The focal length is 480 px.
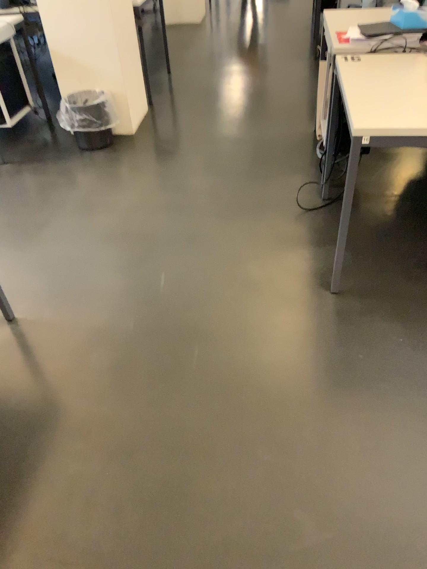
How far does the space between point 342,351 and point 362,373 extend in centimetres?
12

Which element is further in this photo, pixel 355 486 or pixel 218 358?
pixel 218 358

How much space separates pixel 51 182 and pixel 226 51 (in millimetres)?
2796

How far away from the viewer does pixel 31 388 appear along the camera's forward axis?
1.74 m

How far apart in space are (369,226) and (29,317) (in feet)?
5.45

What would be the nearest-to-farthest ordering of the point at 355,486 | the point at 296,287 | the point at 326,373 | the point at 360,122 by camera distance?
the point at 355,486 → the point at 360,122 → the point at 326,373 → the point at 296,287

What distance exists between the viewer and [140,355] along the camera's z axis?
1839 mm

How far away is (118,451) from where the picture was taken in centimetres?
153

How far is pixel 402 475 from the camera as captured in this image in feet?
4.62

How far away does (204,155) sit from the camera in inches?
122

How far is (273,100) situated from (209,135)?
0.79m

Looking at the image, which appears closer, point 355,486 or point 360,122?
point 355,486

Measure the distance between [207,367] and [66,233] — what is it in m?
1.19

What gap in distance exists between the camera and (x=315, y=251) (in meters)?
2.26

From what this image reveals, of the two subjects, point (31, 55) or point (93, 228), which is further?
point (31, 55)

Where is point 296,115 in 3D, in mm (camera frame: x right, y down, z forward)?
(616, -1205, 3527)

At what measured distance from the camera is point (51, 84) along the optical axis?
364 centimetres

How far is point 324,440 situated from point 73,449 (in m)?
0.81

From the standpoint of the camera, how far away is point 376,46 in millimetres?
2238

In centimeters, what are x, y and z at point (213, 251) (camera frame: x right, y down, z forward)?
(0, -13, 232)

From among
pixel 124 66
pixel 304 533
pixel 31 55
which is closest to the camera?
pixel 304 533

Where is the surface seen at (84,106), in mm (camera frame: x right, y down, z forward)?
(-853, -1145, 3178)

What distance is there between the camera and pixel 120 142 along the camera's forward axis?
3365mm
